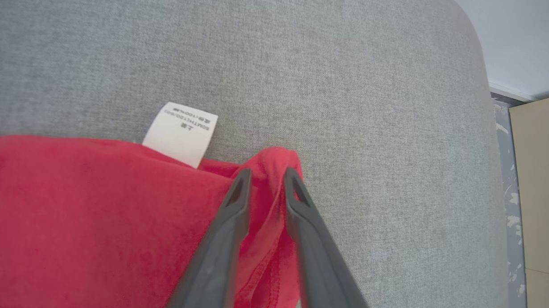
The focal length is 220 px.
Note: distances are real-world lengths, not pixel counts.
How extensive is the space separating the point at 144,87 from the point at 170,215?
0.216 ft

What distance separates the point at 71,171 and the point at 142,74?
57 millimetres

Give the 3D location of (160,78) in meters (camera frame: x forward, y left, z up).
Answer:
(0.115, 0.059, 0.039)

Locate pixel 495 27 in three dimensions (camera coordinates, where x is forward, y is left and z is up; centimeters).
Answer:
(44.5, -46.4, 26.7)

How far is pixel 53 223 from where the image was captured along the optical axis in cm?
8.8

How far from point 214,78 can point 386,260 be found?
0.523 ft

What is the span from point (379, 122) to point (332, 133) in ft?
0.139

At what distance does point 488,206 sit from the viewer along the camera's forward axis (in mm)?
196

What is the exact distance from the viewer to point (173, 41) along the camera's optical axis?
122 millimetres

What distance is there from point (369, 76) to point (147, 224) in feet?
0.557

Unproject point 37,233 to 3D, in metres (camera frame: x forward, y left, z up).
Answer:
(0.086, 0.100, -0.034)

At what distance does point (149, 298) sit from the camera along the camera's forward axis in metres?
0.096

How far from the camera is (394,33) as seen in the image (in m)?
0.185

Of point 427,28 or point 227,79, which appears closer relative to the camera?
point 227,79

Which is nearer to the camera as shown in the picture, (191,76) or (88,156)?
(88,156)

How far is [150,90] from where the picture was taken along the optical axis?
113 millimetres

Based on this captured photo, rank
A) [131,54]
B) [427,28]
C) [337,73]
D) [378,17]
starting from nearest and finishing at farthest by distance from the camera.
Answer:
1. [131,54]
2. [337,73]
3. [378,17]
4. [427,28]

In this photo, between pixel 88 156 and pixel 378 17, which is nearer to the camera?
pixel 88 156

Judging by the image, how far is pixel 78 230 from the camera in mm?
91

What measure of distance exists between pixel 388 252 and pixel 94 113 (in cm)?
18.9

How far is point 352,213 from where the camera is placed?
0.138 m

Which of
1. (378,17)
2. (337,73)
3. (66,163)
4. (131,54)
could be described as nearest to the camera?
(66,163)

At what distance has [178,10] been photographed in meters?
0.127
